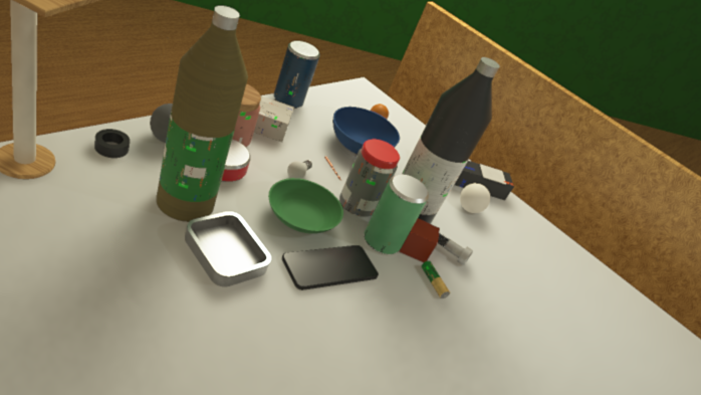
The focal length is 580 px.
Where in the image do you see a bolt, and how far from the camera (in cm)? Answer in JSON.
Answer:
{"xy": [455, 249], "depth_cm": 99.3}

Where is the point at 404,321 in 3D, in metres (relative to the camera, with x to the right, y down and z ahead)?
(0.078, 0.181, 0.853)

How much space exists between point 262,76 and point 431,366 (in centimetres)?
230.3

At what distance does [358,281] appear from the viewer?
0.879 metres

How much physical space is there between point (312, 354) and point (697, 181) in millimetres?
860

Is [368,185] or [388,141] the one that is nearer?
[368,185]

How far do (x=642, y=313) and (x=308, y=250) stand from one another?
0.638 m

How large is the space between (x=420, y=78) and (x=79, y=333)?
1092mm

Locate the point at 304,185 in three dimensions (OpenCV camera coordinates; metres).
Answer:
(-0.077, -0.020, 0.980)

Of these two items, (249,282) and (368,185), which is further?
(368,185)

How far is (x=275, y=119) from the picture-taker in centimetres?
107.4

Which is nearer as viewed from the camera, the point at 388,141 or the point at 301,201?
the point at 301,201

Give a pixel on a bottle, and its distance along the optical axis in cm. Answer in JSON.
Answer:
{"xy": [452, 136], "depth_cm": 91.2}

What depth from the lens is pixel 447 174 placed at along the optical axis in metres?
0.955

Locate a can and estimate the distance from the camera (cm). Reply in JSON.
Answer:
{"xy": [296, 73], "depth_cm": 115.3}

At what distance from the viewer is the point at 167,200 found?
83.5 cm

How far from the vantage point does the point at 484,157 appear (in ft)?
4.758

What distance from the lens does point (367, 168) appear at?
94.5 centimetres

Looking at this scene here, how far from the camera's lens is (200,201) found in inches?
32.95

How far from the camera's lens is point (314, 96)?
1279 millimetres
